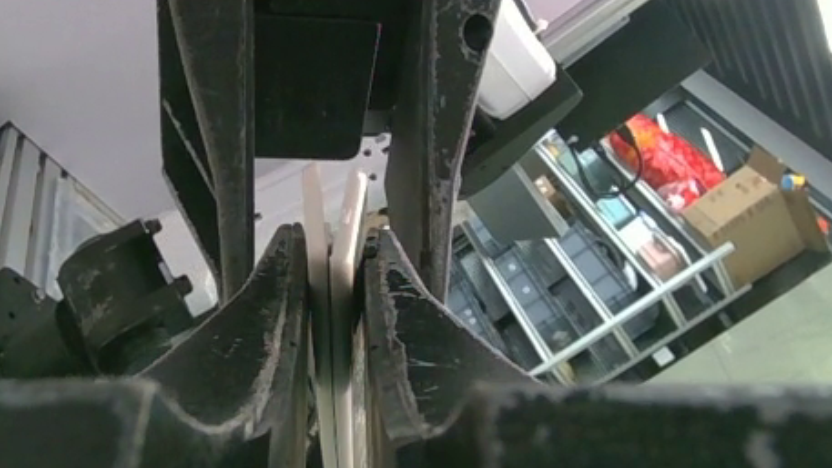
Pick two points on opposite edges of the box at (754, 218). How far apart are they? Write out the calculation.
Actual size ~ 54.1 cm
Edges: (724, 181), (787, 259)
Size in the image = sqrt((787 - 724)**2 + (259 - 181)**2) = 100 px
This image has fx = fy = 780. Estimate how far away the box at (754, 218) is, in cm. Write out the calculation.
Distance from the camera = focal length * actual size / size in the image = 780 * 54.1 / 100 = 422.0 cm
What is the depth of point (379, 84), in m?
0.23
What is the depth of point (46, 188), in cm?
77.2
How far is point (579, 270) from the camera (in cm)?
427.9
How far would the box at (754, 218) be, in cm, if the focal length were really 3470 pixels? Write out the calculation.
Distance from the camera = focal length * actual size / size in the image = 3470 * 54.1 / 100 = 1877.3 cm
